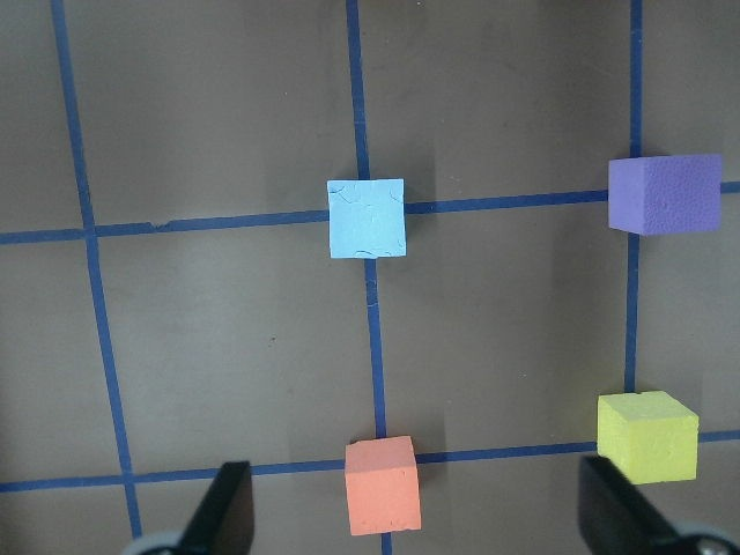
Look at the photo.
camera-to-surface at column 224, row 49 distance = 44.6 cm
the surface at column 384, row 68 depth estimate = 45.1 cm
true distance the surface at column 224, row 49 to the surface at column 251, row 454 = 36.5 cm
line length the surface at column 384, row 68 to the surface at column 161, row 50 = 18.6 cm
the surface at column 161, row 50 z-depth = 44.5 cm
estimated depth of the surface at column 178, row 375 = 49.7 cm
the surface at column 251, row 454 z-depth = 51.2 cm
